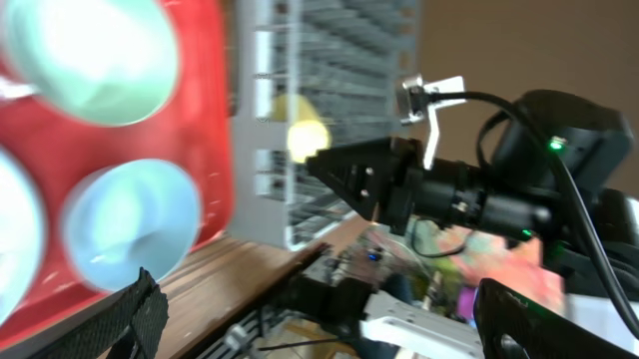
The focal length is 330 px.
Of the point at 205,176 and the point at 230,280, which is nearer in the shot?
the point at 205,176

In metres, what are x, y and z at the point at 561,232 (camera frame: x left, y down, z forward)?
(-0.182, 0.040, 0.242)

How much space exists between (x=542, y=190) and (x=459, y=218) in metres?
0.063

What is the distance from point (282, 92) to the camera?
14.86 inches

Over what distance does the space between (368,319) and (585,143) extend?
0.365 metres

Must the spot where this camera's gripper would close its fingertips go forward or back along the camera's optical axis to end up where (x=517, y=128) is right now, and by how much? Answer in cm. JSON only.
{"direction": "forward", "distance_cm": 12.7}

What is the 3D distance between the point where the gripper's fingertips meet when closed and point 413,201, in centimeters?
18.1

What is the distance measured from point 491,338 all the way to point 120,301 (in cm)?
9.5

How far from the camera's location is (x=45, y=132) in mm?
249

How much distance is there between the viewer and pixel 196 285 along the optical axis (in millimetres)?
405

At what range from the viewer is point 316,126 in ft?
1.324

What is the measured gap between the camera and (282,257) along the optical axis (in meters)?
0.560

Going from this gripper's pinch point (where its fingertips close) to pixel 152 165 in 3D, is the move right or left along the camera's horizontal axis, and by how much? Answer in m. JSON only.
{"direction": "left", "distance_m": 0.153}

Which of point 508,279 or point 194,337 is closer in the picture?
point 194,337

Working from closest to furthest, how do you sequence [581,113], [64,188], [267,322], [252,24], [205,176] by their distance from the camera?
[581,113], [64,188], [252,24], [205,176], [267,322]

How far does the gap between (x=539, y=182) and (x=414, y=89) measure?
0.113 metres

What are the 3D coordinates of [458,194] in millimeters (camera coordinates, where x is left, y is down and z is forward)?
(-112, 12, 261)

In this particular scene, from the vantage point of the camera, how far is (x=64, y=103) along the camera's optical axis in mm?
252

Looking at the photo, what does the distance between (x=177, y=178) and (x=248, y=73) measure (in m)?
0.148

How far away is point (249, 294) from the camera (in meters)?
0.499

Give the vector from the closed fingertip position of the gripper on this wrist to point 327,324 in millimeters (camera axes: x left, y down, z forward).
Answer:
(-13, 192, 411)

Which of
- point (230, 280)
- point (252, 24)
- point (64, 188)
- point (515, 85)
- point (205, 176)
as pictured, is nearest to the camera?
point (64, 188)

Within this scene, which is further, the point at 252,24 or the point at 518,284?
the point at 518,284

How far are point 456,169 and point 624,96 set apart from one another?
2.346 feet

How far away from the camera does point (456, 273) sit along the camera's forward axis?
2.161m

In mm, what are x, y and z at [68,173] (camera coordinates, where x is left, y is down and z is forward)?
(209, -6, 266)

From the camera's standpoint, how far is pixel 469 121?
0.877 meters
